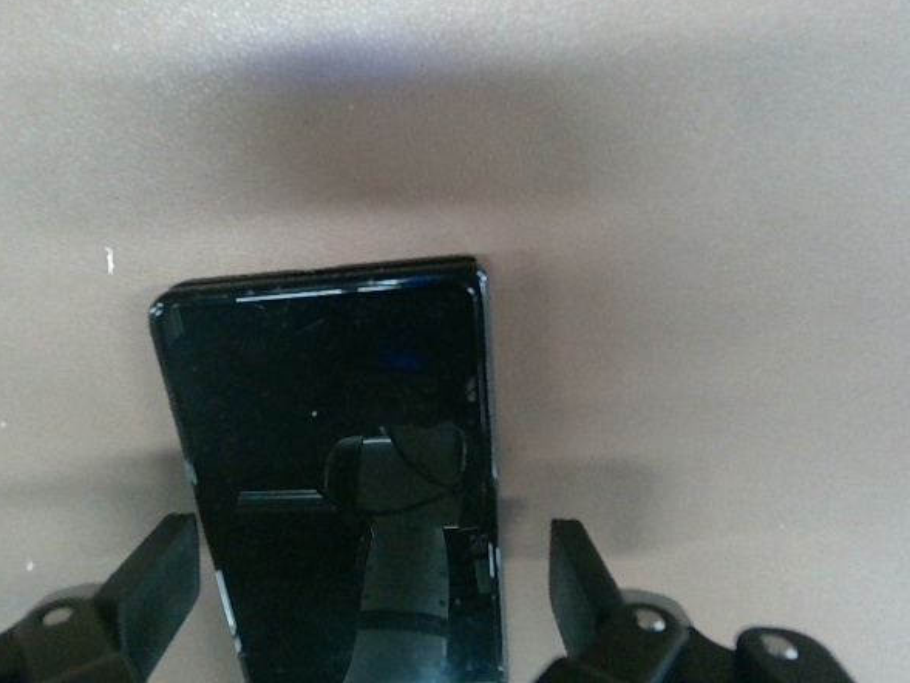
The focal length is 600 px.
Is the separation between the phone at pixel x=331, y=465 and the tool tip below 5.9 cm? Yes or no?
yes
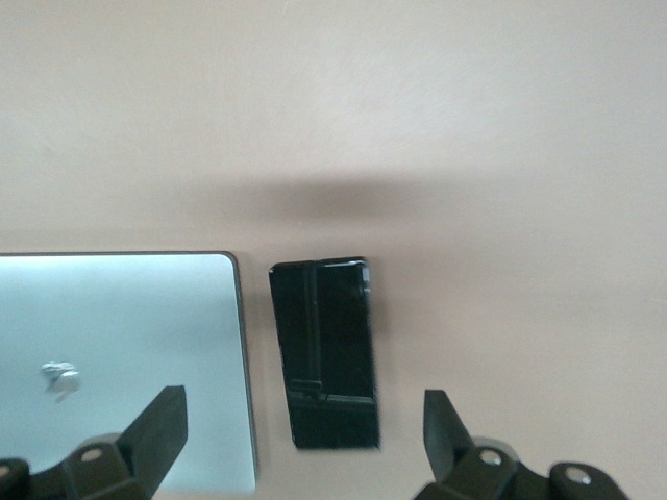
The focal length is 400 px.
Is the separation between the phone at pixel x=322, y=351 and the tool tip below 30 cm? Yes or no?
yes
